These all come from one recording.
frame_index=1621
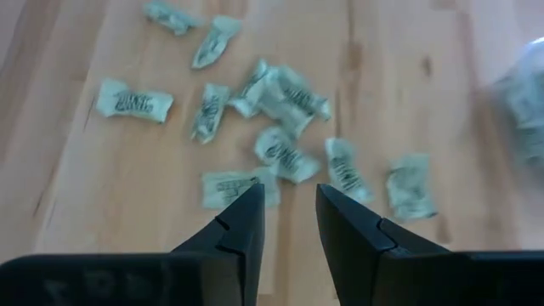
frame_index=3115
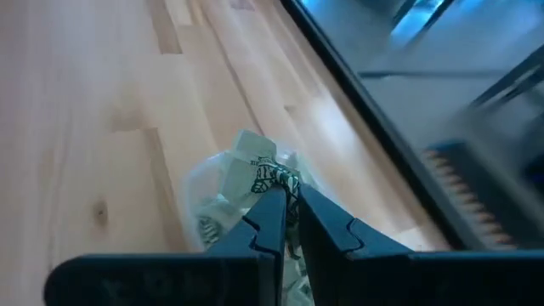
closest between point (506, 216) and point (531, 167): point (506, 216)
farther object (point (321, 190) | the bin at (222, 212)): point (321, 190)
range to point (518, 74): 234.9 centimeters
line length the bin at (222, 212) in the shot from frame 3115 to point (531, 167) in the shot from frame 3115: 276.0 centimeters
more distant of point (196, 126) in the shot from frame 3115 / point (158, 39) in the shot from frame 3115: point (158, 39) in the shot from frame 3115
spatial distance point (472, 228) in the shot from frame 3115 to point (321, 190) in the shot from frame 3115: 15.2 centimeters
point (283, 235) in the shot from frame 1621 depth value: 20.7 centimeters
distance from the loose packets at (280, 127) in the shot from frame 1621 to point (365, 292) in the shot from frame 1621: 16.8 centimeters
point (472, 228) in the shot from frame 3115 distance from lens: 26.2 centimeters
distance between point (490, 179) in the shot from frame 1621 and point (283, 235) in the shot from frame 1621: 17.5 centimeters
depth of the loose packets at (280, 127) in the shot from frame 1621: 22.6 centimeters
